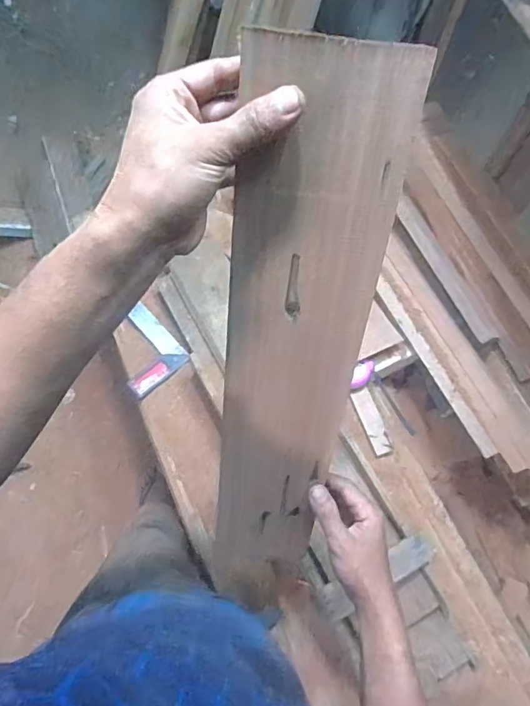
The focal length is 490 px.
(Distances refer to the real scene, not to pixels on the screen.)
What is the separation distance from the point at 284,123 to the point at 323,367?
198mm

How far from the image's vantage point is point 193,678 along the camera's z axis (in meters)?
0.308

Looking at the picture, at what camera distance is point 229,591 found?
79.6cm

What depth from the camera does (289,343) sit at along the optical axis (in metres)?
0.407

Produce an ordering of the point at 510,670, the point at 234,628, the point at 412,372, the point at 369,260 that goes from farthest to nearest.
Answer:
the point at 412,372 → the point at 510,670 → the point at 234,628 → the point at 369,260

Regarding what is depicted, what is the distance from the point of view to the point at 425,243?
1032mm

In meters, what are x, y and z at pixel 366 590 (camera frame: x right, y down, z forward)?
(0.101, 0.235, 0.491)

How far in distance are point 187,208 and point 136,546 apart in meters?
0.652

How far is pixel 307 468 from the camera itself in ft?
1.637

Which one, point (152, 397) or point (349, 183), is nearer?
point (349, 183)

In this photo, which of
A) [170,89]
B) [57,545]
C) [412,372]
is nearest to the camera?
[170,89]

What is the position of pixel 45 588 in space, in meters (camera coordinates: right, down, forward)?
(-0.606, 0.651, 1.366)

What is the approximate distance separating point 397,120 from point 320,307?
140mm

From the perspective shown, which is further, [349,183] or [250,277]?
[250,277]

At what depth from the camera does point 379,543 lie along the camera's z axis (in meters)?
0.513

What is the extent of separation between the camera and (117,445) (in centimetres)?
152.4

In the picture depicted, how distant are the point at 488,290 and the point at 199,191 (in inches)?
35.80

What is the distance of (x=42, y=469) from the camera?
1479 mm

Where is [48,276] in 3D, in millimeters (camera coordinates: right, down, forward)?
(-131, -46, 300)

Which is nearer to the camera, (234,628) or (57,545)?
(234,628)

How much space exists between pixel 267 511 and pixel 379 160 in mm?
389

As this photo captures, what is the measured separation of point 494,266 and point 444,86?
880 mm

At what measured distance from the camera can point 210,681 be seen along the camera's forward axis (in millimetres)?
318
